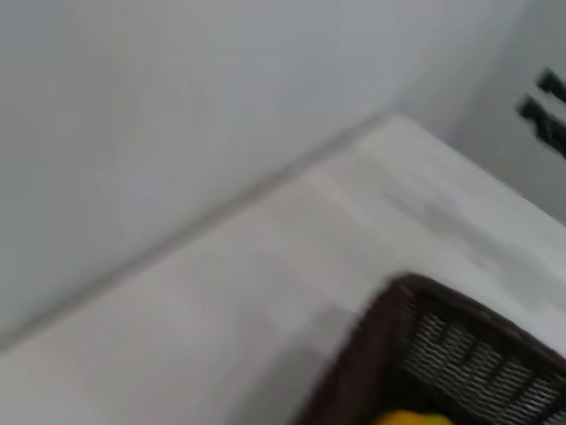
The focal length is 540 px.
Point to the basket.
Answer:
(442, 354)

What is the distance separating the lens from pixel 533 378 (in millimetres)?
439

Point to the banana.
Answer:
(406, 418)

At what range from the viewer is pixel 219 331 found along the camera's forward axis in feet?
1.663

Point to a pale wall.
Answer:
(177, 106)

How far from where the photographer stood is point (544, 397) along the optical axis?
445 mm

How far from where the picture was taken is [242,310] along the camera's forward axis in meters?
0.531

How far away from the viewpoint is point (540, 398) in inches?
17.63
